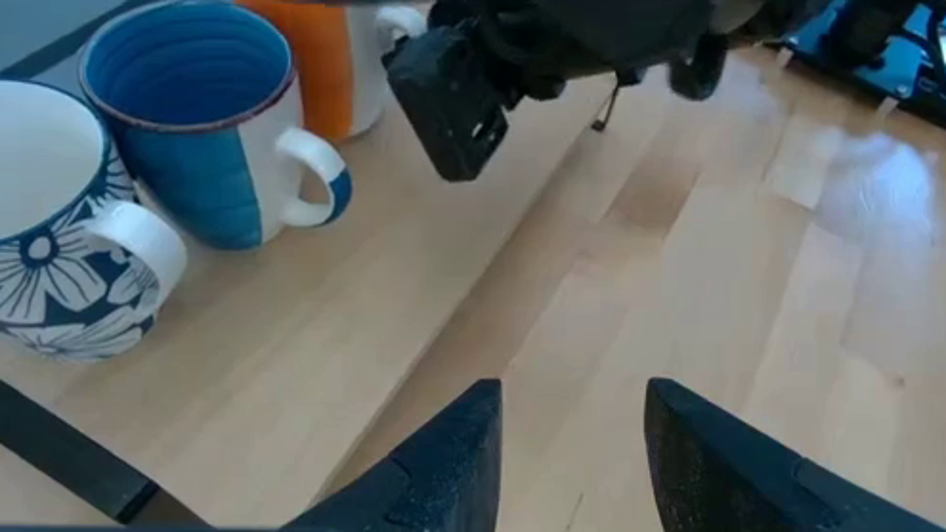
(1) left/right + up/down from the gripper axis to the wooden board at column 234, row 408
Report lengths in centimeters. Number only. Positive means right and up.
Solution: (-14.4, -9.6)
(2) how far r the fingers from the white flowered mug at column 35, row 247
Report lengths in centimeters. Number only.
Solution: 20.9
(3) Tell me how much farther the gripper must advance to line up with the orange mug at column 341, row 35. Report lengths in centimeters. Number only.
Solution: 23.7
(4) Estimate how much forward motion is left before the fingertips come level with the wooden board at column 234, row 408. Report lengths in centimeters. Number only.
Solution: 16.0
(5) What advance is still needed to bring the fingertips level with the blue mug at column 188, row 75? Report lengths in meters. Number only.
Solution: 0.223
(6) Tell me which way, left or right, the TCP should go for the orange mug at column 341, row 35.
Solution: left
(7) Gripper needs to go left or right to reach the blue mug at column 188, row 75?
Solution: left
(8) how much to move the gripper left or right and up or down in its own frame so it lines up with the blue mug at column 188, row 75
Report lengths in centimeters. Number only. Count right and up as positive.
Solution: (-17.1, 5.3)
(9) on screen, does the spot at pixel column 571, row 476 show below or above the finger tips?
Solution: below
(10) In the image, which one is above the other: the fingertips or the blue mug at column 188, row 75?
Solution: the blue mug at column 188, row 75
